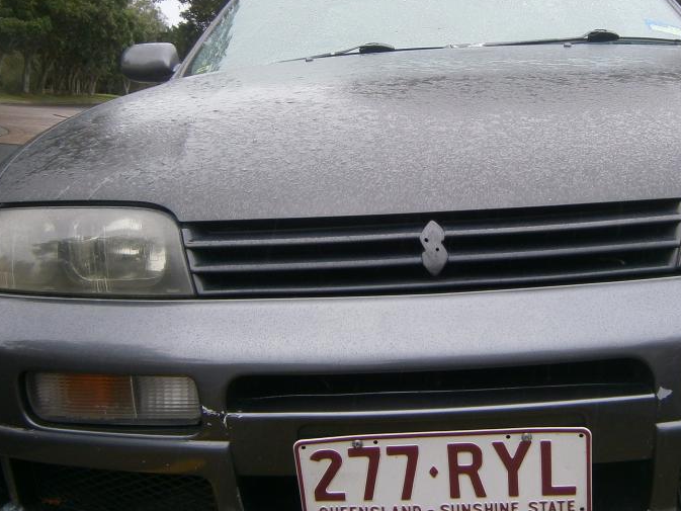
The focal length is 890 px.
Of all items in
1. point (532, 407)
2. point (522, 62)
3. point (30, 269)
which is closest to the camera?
point (532, 407)

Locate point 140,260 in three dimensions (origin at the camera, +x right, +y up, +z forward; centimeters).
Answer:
(-33, -1, 153)

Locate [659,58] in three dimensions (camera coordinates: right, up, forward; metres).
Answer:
(0.76, 0.47, 2.05)

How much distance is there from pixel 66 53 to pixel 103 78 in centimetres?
1117

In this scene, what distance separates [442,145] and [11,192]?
0.80 metres

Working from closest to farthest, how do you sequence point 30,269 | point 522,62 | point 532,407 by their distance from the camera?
point 532,407 → point 30,269 → point 522,62

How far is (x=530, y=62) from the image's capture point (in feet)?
6.63

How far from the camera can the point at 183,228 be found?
59.9 inches

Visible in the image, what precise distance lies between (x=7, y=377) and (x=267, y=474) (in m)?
0.47

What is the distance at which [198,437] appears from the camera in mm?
1442

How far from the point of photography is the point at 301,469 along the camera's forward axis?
1.40 metres

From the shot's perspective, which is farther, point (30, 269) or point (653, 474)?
point (30, 269)

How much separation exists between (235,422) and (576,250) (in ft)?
1.97

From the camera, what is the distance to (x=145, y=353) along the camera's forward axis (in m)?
1.44

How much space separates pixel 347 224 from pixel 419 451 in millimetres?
378

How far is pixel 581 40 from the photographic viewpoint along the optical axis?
233cm

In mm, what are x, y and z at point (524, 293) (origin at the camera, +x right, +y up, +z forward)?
(286, -60, 1358)

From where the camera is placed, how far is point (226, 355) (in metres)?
1.40

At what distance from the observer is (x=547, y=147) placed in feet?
4.87

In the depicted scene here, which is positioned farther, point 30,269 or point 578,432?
point 30,269

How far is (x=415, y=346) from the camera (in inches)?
52.2

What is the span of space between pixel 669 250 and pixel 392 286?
452 millimetres
